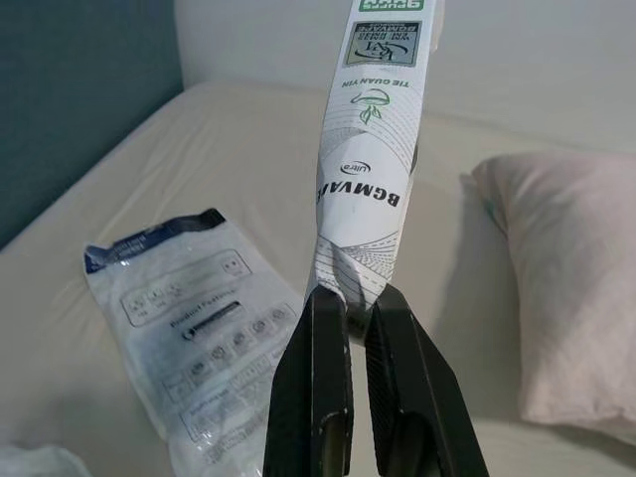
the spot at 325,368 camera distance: 3 inches.
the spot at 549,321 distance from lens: 12 inches.
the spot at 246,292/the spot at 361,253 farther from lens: The spot at 246,292.
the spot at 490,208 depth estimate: 22 inches.
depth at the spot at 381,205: 4 inches.
